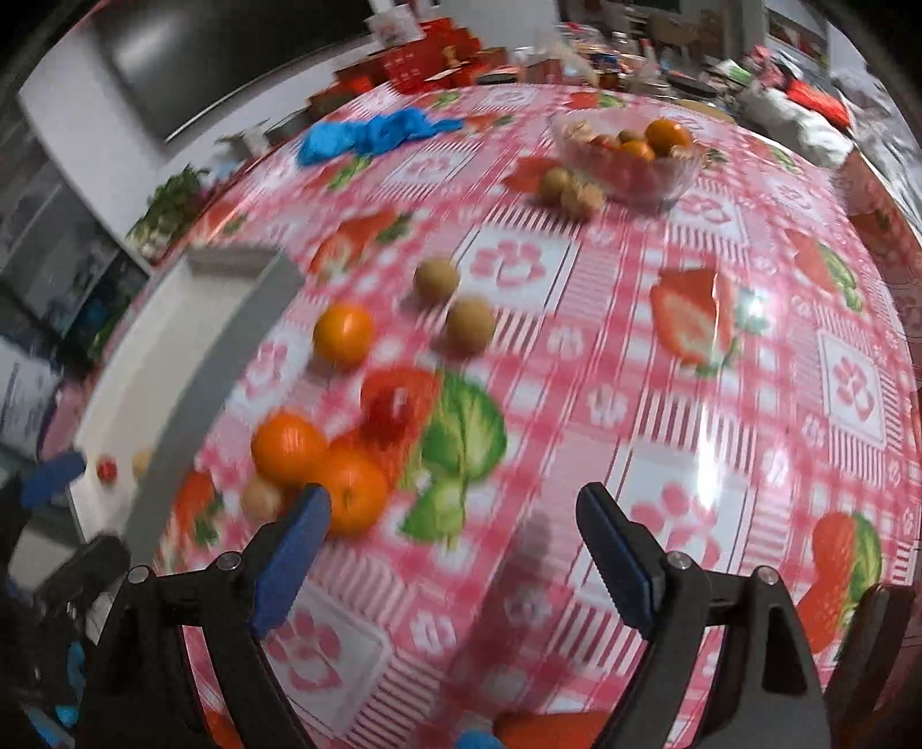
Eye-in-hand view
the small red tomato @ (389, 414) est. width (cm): 2.1
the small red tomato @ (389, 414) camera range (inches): 6.2
